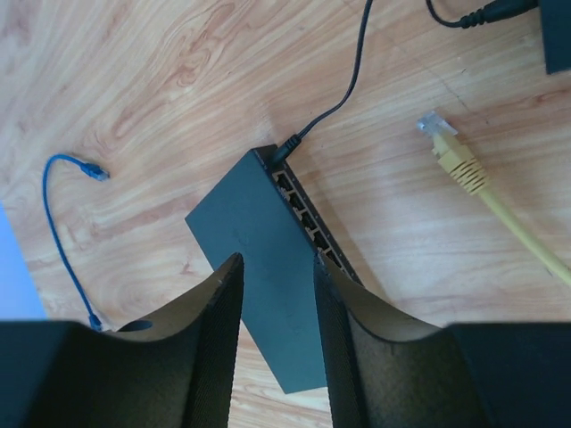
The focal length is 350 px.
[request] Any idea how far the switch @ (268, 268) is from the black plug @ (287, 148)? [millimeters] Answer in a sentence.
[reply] Measured in 3D, the distance from the switch @ (268, 268) to the black plug @ (287, 148) is 82 mm.
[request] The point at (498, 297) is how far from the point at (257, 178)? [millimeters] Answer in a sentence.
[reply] The 3D distance between the point at (257, 178) and the point at (498, 297) comes to 147 mm.
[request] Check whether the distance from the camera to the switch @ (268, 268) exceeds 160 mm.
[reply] yes
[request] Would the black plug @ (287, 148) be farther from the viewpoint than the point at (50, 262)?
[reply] no
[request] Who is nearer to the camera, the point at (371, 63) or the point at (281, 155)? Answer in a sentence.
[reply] Depth-wise, of the point at (371, 63) and the point at (281, 155), the nearer is the point at (371, 63).
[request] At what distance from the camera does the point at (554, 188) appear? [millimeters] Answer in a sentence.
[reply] The estimated depth of the point at (554, 188) from the camera is 147 mm.
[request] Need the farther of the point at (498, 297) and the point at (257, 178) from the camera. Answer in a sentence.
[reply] Comparing the point at (498, 297) with the point at (257, 178), the object at greater depth is the point at (257, 178).
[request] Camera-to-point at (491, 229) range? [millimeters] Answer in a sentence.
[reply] In camera coordinates, the point at (491, 229) has a depth of 166 mm.
